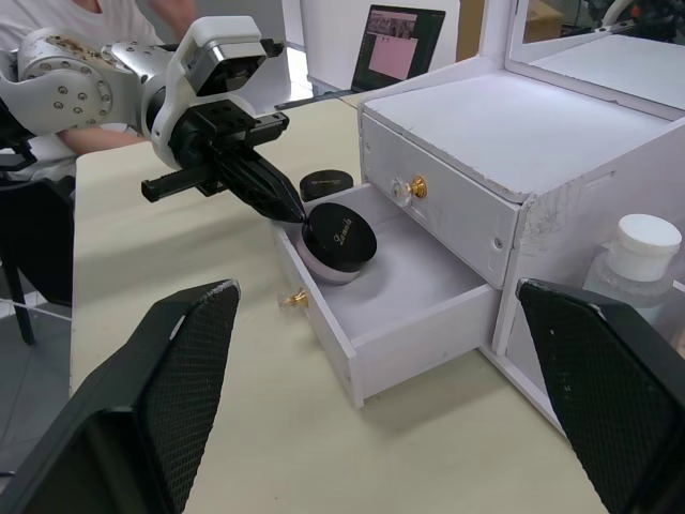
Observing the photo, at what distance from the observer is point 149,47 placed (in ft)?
1.035

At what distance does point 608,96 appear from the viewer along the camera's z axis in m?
0.257

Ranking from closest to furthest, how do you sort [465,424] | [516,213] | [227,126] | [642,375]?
1. [642,375]
2. [516,213]
3. [465,424]
4. [227,126]

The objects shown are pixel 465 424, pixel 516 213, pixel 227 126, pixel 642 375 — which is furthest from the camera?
pixel 227 126

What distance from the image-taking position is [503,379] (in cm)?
25.2

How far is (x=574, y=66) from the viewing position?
0.291m

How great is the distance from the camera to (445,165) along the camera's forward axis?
0.228 meters

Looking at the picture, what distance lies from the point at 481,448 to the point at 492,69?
27.3 centimetres

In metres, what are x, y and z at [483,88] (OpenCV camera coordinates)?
(0.102, -0.119, 0.301)

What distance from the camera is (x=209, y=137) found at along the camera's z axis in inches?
10.93

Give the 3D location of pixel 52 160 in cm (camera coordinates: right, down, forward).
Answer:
(-60.9, -19.8, 87.8)

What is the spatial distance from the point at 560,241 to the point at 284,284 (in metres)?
0.198

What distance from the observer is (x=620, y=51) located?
1.028 feet

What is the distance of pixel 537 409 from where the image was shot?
233 millimetres

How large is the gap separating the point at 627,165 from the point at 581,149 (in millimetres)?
22

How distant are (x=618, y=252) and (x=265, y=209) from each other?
0.664 feet

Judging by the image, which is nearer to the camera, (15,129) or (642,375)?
(642,375)

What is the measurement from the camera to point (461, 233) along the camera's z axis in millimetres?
232

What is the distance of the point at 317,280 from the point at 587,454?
0.232 m

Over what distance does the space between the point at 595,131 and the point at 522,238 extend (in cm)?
8.7

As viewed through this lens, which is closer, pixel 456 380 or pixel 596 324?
pixel 596 324

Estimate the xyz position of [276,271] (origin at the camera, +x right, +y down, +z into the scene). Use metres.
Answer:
(-0.053, 0.014, 0.344)

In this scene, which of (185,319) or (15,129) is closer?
(185,319)
